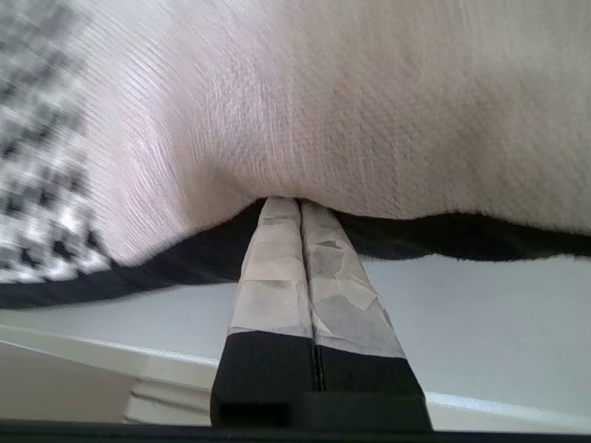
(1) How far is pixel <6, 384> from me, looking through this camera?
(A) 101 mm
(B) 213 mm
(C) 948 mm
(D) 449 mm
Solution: (D)
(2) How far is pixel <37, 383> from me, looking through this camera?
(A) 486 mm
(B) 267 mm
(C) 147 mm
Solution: (A)
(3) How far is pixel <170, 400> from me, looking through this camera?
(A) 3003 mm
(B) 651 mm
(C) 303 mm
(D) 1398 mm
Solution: (B)
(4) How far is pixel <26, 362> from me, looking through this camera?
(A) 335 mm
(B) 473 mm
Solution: (B)
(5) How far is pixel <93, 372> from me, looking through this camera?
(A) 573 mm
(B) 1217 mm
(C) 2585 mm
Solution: (A)
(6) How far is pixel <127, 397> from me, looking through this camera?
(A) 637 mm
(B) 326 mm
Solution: (A)
